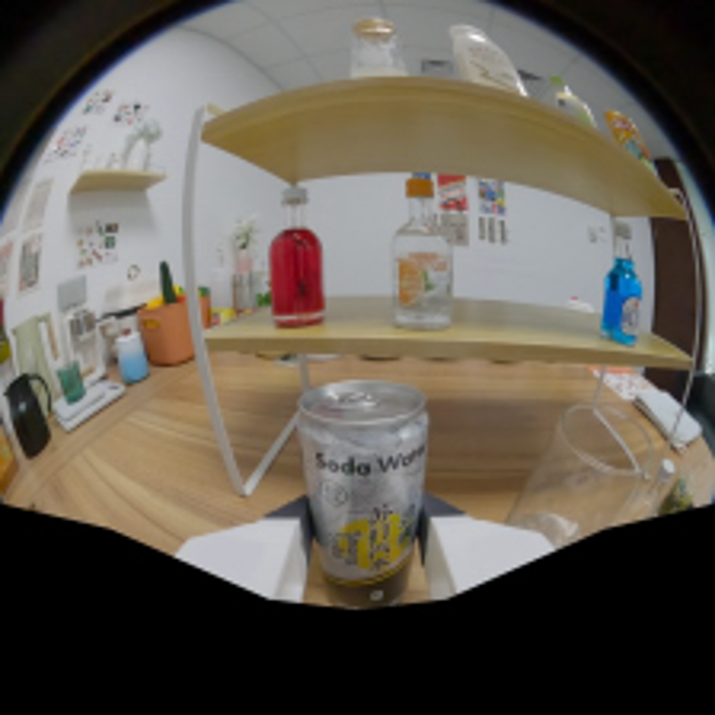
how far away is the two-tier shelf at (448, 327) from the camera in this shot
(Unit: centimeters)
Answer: approx. 17.3 cm
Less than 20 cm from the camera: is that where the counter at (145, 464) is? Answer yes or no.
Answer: no
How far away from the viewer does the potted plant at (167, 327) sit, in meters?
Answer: approx. 0.540 m
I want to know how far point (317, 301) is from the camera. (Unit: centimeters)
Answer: approx. 18.8 cm
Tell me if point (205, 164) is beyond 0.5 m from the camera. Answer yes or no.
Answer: yes
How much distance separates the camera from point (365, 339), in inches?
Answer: approx. 6.1 in
